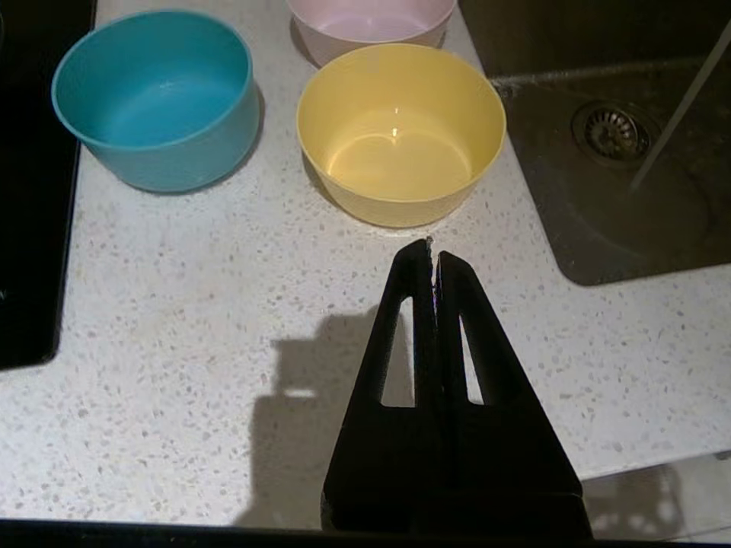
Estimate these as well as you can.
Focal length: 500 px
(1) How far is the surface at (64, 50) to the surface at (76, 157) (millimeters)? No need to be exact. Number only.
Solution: 100
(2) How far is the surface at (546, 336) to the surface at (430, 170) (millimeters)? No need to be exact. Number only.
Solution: 122
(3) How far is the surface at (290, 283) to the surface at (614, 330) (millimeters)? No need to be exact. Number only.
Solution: 179
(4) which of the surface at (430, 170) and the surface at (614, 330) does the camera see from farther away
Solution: surface at (430, 170)
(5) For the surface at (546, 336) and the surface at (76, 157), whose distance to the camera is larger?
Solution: surface at (76, 157)
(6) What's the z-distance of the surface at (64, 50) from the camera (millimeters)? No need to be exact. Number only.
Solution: 354
